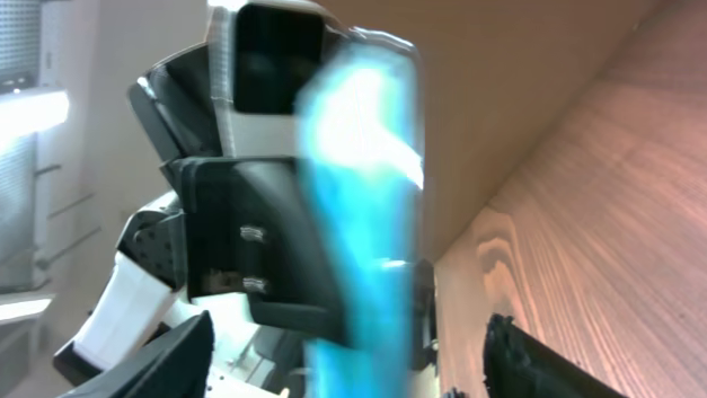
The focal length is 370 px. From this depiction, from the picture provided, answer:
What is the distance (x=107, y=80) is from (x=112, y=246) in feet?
4.608

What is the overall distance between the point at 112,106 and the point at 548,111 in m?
2.794

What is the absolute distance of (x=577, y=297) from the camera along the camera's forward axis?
433 millimetres

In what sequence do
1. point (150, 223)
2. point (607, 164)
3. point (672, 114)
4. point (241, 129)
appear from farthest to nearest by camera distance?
point (607, 164), point (672, 114), point (150, 223), point (241, 129)

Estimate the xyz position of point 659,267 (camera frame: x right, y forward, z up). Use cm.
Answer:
(30.1, 36.0, -6.8)

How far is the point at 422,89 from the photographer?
2.331 ft

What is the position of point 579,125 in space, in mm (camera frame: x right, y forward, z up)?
(394, 638, 128)

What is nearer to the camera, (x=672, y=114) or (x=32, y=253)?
(x=672, y=114)

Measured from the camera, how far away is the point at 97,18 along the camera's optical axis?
2.250 metres

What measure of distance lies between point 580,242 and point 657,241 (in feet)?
0.342

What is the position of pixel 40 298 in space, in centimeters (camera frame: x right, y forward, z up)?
(-278.6, 319.0, -88.2)

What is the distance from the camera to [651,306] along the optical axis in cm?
34.6

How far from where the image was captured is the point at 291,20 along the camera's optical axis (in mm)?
136

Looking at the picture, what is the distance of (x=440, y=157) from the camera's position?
30.29 inches

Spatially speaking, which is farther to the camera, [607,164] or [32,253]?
[32,253]

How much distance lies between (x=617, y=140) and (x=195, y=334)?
24.13 inches

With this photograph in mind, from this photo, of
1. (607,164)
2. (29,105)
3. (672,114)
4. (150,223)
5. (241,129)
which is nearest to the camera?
(241,129)

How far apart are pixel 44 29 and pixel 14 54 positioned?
263 mm

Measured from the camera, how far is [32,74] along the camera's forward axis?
90.75 inches

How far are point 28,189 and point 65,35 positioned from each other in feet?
4.153

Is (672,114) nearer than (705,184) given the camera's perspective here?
No

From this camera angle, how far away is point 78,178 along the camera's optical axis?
9.230 ft

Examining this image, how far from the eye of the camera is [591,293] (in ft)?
1.367
